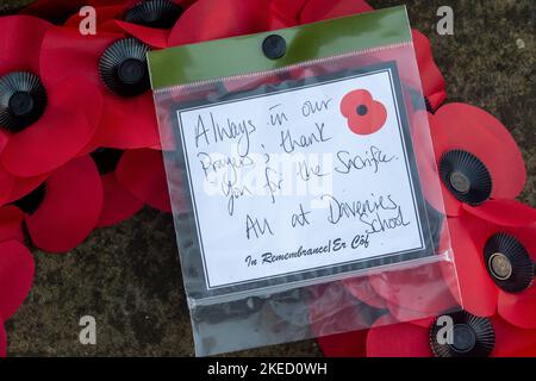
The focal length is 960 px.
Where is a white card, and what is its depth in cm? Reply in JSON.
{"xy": [303, 180], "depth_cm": 41.0}
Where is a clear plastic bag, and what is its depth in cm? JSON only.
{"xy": [304, 181], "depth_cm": 41.0}
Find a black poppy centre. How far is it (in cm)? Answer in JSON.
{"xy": [463, 337], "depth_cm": 42.2}
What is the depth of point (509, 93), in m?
0.502
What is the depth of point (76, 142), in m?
0.394
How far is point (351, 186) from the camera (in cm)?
41.0
